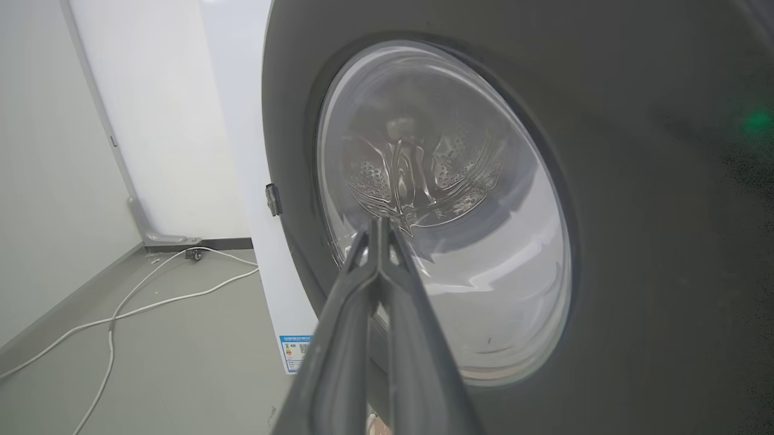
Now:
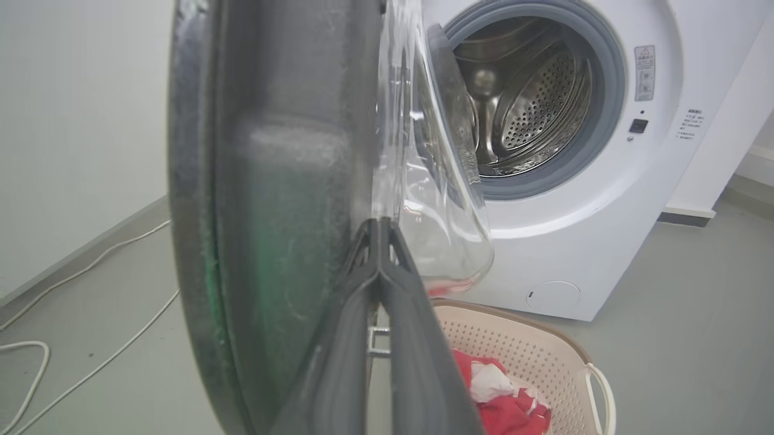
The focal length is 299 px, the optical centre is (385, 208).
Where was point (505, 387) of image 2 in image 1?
out of view
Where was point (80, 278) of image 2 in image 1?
out of view
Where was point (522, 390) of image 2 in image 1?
out of view
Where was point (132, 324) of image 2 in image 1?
out of view
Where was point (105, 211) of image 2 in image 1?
out of view
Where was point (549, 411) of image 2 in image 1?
out of view
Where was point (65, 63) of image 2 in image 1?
out of view
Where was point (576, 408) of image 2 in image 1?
out of view
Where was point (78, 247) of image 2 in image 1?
out of view
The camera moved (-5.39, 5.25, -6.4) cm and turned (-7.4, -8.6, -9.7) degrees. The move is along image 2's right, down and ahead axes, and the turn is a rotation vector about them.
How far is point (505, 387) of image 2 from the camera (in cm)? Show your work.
In image 1: out of view, so can't triangulate
Estimated depth ≈ 46.9 cm
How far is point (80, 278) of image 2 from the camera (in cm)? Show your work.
In image 1: out of view, so can't triangulate
Estimated depth ≈ 78.0 cm
